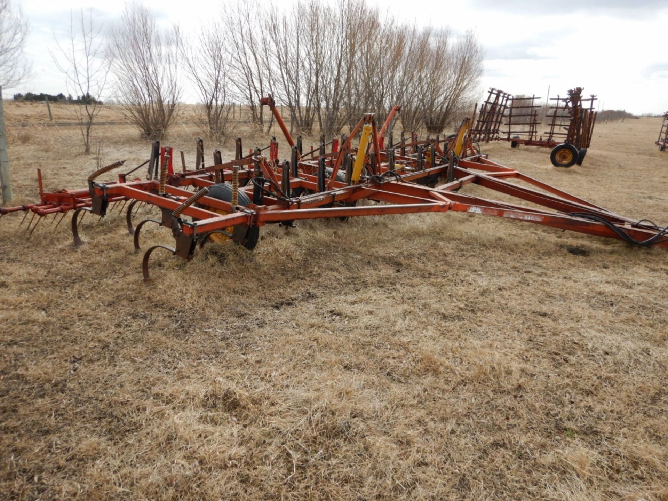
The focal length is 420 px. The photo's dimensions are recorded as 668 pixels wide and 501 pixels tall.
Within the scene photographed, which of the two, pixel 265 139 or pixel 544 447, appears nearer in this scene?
pixel 544 447

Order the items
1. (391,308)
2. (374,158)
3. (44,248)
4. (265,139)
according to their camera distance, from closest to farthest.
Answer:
(391,308) < (44,248) < (374,158) < (265,139)

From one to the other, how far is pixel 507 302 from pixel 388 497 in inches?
79.8

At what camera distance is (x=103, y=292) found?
10.6 feet

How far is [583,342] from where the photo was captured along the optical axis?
2723 mm

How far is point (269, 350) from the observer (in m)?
2.58

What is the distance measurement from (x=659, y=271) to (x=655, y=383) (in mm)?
2025

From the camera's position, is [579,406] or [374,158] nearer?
[579,406]

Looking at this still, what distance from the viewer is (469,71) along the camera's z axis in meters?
18.5

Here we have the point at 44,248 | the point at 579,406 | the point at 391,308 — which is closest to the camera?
the point at 579,406

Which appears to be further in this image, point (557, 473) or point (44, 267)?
point (44, 267)

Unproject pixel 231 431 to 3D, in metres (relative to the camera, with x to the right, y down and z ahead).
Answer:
(-0.47, 0.83, 1.93)

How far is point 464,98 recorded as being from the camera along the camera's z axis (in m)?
19.3

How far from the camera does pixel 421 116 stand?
17.3 m

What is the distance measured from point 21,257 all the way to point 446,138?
249 inches

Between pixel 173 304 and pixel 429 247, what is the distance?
2.65 m

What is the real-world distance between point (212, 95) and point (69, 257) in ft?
33.9

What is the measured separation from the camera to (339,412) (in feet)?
6.79

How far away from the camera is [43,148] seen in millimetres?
9906

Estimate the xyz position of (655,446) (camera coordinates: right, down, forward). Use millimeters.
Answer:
(1449, 883, 1911)

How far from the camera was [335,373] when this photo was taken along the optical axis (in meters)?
2.36

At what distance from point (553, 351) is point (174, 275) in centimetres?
281

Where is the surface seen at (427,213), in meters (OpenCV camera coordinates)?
(1.31, -0.52, 5.96)
